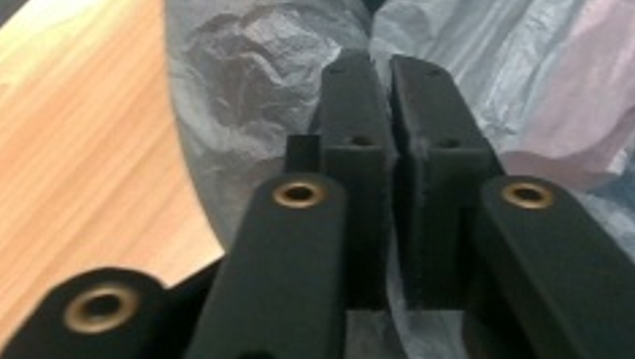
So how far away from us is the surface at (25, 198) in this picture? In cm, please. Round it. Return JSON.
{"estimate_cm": 41}
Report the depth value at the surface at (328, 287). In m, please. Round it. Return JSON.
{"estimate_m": 0.06}
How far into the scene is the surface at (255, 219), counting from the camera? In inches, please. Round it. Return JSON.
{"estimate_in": 3}
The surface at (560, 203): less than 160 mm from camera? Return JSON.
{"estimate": true}
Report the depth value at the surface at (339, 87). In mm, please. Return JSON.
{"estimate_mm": 107}
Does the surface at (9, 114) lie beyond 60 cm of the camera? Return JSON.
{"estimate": false}
